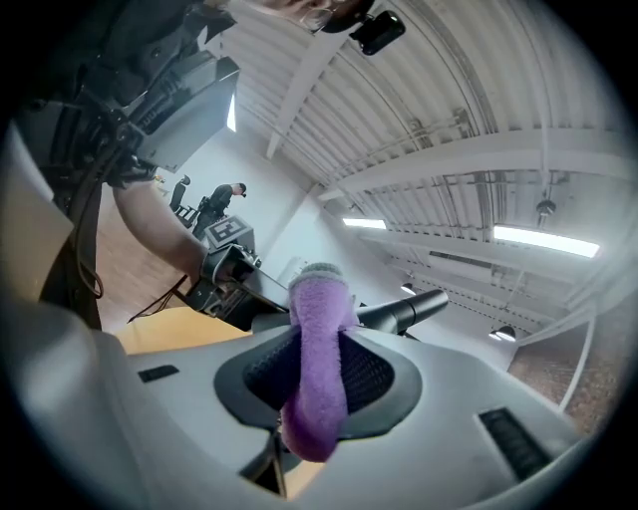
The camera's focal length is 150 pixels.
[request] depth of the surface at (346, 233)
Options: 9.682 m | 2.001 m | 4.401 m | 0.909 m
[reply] 4.401 m
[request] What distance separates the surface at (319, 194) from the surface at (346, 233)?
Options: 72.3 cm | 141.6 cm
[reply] 141.6 cm
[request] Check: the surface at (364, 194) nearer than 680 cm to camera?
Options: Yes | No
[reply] Yes
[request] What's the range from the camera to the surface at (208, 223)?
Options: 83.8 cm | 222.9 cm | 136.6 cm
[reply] 222.9 cm
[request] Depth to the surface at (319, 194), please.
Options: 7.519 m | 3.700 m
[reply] 3.700 m
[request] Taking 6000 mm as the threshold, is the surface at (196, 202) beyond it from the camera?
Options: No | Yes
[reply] No
